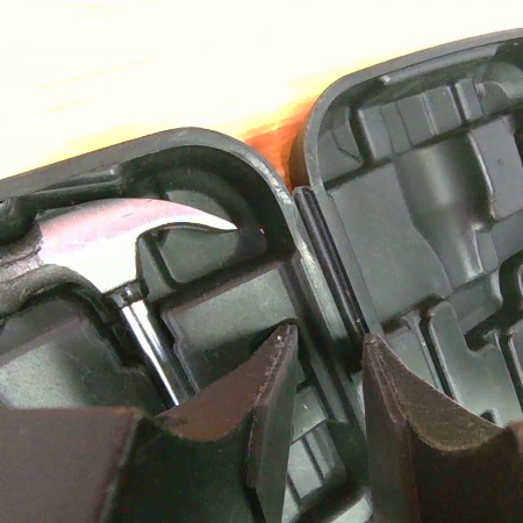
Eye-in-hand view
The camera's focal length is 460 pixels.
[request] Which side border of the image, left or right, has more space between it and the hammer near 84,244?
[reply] right
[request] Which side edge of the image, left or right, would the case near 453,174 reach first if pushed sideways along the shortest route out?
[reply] right
